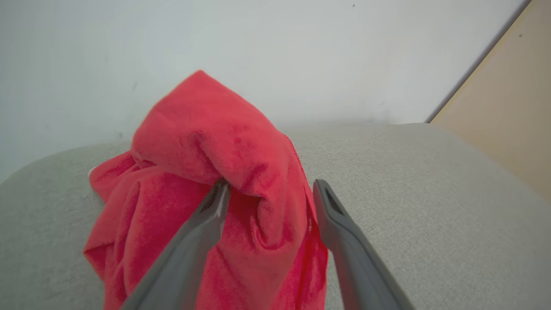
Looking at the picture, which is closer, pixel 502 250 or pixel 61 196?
pixel 61 196

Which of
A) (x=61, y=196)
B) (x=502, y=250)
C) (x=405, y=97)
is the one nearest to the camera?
(x=61, y=196)

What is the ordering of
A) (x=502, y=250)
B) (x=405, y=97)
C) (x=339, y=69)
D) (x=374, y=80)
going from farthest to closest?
(x=405, y=97)
(x=374, y=80)
(x=339, y=69)
(x=502, y=250)

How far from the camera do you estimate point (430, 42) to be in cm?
51.6

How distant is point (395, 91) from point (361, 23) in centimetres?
27.8

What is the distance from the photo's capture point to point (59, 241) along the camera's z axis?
14.0 cm

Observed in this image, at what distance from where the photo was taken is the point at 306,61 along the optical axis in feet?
1.329

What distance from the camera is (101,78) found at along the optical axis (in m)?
0.279

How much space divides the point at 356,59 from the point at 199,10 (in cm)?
33.3

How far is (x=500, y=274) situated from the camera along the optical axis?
193mm

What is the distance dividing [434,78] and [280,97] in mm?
557

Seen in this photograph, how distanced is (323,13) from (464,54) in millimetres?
587

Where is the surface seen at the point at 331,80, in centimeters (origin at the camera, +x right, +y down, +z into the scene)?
(12.8, -20.3, 46.6)

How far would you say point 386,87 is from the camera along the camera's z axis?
0.567 metres

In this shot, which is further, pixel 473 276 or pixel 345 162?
pixel 345 162

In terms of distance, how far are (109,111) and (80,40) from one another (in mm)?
100

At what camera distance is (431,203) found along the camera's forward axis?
252 mm

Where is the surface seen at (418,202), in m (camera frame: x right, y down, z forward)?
(0.174, 0.038, 0.248)

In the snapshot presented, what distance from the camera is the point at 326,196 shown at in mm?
92

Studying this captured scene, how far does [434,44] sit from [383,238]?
0.606 metres

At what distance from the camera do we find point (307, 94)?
1.533 ft

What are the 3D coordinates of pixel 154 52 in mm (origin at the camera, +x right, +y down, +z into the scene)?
(-167, -165, 287)
